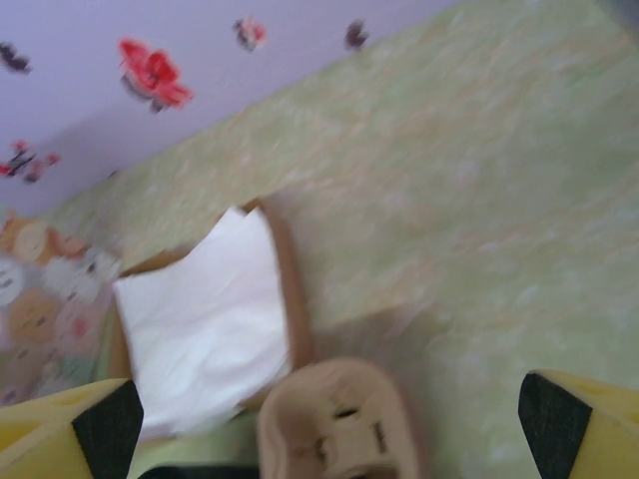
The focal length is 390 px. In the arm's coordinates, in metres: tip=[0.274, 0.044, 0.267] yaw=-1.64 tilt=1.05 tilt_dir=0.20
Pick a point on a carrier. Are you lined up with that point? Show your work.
Carrier: pixel (334, 420)
Where the gripper would land if it went straight down: (474, 448)
Offset right in the picture ≈ -0.094 m
Offset up in the picture ≈ 0.022 m
Picture right, in the arm's axes = (cos(yaw), sin(yaw)) = (cos(-1.64), sin(-1.64)) = (-0.069, -0.998)
Picture up, in the arm's axes = (-sin(yaw), cos(yaw)) = (0.998, -0.069)
Move = offset right × picture right + offset up × picture up = -0.094 × (-0.069, -0.998) + 0.022 × (0.998, -0.069) = (0.028, 0.092) m
Target = tip + move = (0.274, 0.044) + (0.028, 0.092) = (0.302, 0.136) m
Length of the move = √(0.028² + 0.092²) = 0.096 m
Lined up (within 0.02 m)? 0.096 ≥ 0.02, so no
